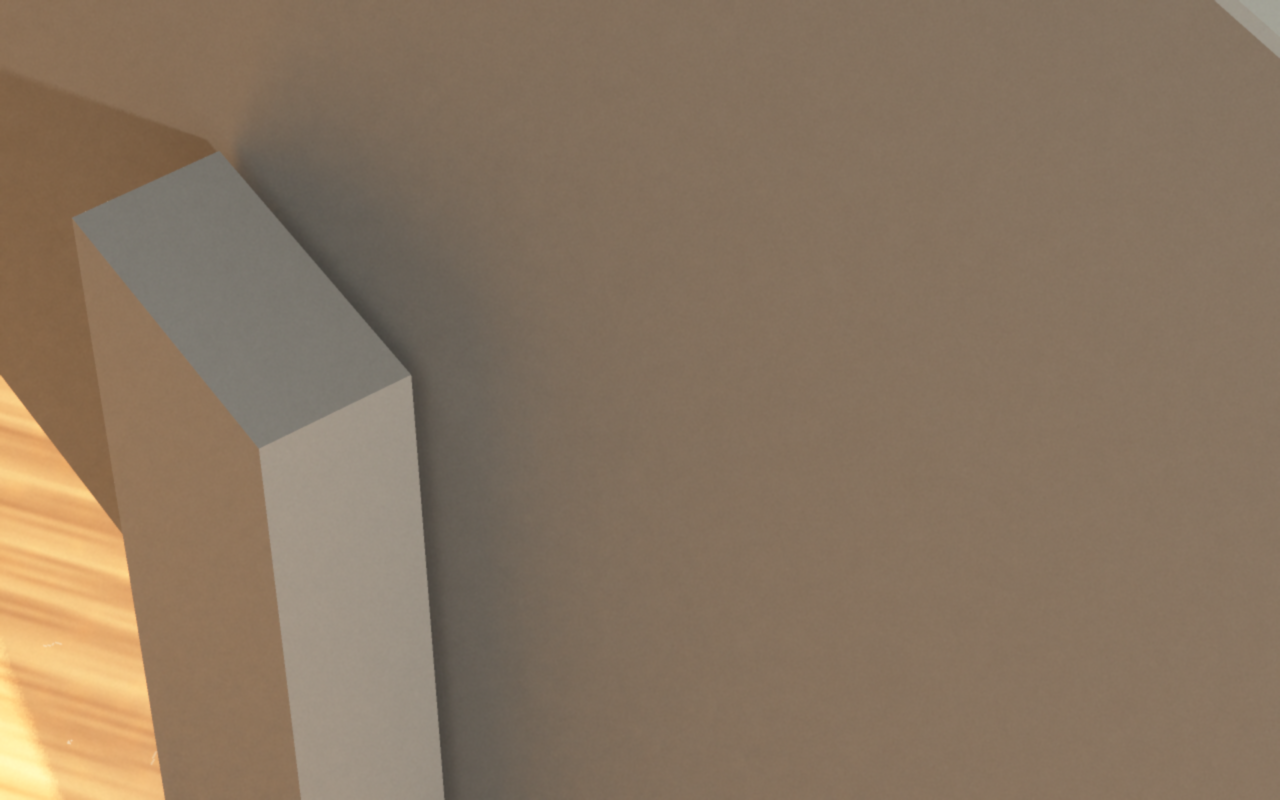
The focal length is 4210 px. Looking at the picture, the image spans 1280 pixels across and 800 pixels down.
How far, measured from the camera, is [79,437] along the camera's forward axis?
778 millimetres

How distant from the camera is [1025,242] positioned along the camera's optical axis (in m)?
0.425

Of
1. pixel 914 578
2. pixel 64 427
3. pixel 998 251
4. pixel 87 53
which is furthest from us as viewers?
pixel 64 427

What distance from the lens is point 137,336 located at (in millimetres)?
618

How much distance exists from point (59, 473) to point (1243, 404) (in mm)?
591

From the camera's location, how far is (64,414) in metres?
0.780

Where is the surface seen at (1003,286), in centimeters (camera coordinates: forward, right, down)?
(43.4, 3.7, -1.2)

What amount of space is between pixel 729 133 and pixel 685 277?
3.3cm

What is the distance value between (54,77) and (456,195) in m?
0.156

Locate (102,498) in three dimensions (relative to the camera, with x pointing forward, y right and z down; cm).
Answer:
(78.3, -10.0, 1.8)

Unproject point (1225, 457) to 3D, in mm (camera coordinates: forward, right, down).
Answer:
(409, 57, 6)

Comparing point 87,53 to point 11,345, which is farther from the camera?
point 11,345

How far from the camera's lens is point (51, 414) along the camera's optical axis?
0.788m

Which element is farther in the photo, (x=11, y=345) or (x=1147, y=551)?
(x=11, y=345)

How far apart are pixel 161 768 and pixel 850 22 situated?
1.040 feet

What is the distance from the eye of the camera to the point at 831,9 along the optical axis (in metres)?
0.440

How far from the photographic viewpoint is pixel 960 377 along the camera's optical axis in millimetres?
451

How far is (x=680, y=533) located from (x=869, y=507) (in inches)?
2.30

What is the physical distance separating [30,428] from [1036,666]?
1.762 feet

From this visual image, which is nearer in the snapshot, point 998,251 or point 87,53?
point 998,251

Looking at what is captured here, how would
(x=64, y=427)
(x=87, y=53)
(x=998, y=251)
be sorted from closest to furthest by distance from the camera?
(x=998, y=251) → (x=87, y=53) → (x=64, y=427)

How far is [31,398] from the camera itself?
796 mm

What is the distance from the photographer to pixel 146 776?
902 millimetres
